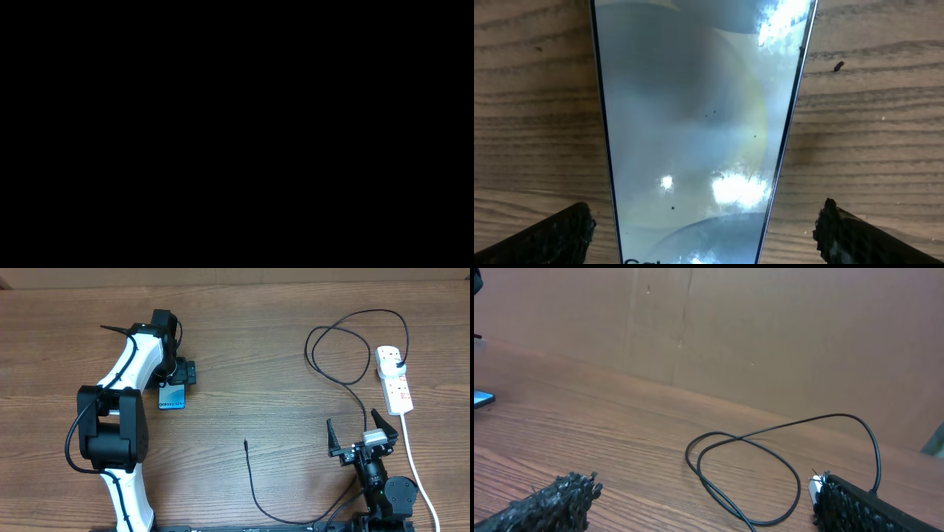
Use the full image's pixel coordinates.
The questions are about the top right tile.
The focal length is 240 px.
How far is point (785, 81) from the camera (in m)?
0.087
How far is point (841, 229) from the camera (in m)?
0.083
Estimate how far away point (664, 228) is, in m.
0.118
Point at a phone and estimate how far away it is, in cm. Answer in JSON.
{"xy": [693, 132], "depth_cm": 9.6}
